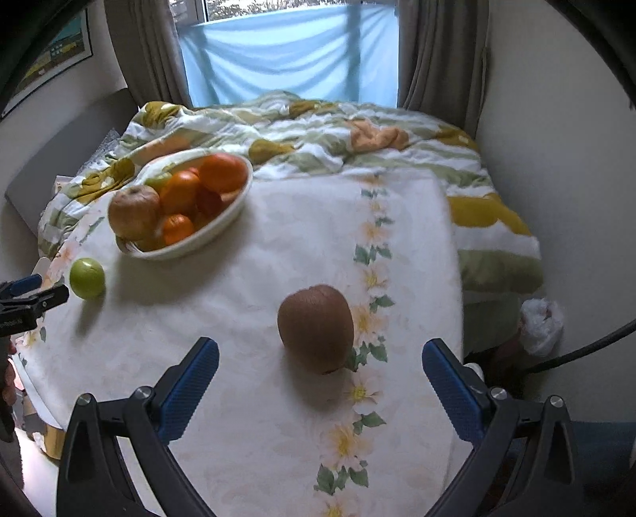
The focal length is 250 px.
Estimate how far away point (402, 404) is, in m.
0.151
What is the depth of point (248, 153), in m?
0.656
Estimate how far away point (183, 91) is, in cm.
103.0
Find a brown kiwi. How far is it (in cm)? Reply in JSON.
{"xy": [315, 326], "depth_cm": 15.6}
